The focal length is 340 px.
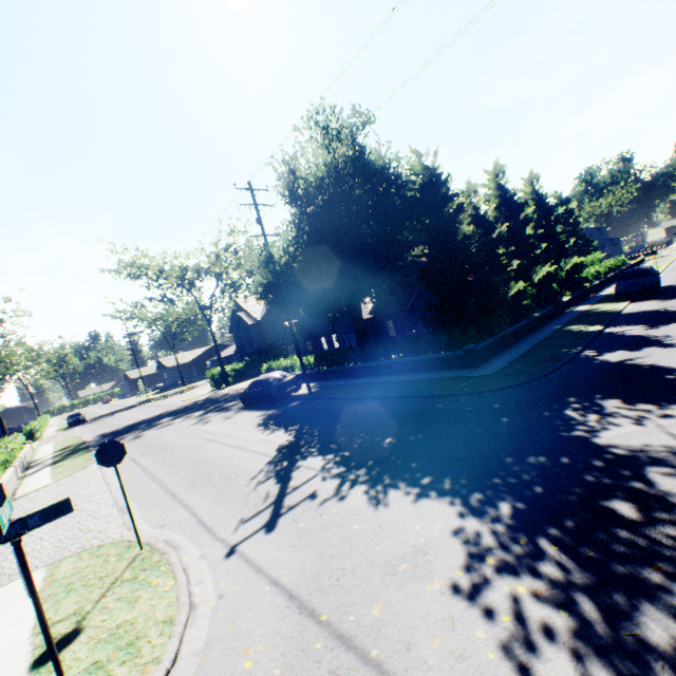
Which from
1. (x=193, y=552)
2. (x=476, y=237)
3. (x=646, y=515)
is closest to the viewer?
(x=646, y=515)

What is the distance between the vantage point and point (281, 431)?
13.2m

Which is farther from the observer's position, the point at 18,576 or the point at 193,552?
the point at 18,576

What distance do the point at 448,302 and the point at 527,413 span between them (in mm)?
9628

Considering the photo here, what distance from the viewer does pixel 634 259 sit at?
58.1m

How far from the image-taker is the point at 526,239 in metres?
21.9

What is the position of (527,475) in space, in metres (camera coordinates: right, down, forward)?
(3.28, 2.38, 5.84)

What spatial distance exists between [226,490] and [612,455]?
8.47 m

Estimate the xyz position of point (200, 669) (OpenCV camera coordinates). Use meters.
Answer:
(-1.60, 3.85, 3.93)

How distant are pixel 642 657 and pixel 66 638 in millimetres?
7091

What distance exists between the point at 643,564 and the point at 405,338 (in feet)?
47.9

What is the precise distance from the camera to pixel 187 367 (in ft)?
252

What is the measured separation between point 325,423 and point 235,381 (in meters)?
32.6

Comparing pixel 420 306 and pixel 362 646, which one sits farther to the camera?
pixel 420 306

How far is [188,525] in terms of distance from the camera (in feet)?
24.9

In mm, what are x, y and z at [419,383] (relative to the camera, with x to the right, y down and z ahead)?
(3413, 1916, 14094)

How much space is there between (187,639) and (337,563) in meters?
2.13

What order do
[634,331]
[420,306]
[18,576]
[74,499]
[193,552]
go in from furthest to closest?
[420,306], [634,331], [74,499], [18,576], [193,552]

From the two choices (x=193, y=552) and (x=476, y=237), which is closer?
(x=193, y=552)

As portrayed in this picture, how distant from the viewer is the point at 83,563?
702 centimetres

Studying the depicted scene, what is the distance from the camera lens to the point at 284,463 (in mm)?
9719

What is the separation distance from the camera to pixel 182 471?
459 inches

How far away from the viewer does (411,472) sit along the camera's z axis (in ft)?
23.2
